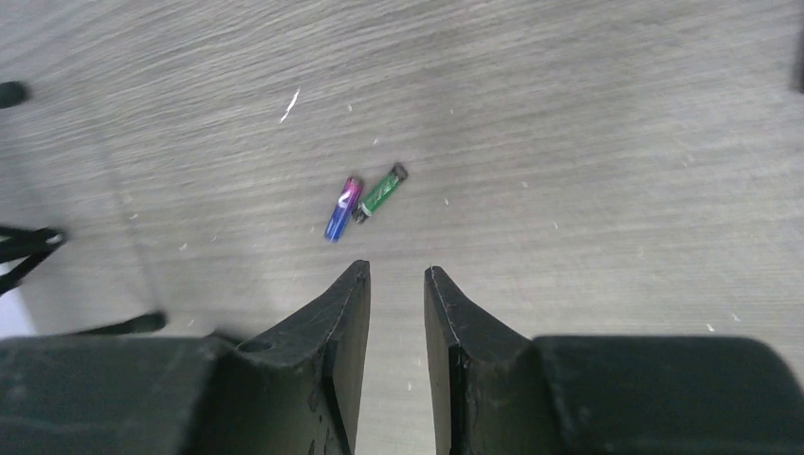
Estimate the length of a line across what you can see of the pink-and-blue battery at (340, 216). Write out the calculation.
Physical size ~ 4.5 cm
Endpoints: (330, 240), (358, 177)
Size in the image = sqrt((358 - 330)**2 + (240 - 177)**2) = 69 px
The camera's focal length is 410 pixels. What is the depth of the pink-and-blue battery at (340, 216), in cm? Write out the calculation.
Distance from the camera = focal length * physical size / size in the image = 410 * 4.5 / 69 = 26.7 cm
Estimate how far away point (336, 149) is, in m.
0.251
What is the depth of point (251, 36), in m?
0.250
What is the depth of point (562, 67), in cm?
19.4
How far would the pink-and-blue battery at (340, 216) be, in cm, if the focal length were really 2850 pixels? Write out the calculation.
Distance from the camera = focal length * physical size / size in the image = 2850 * 4.5 / 69 = 185.9 cm
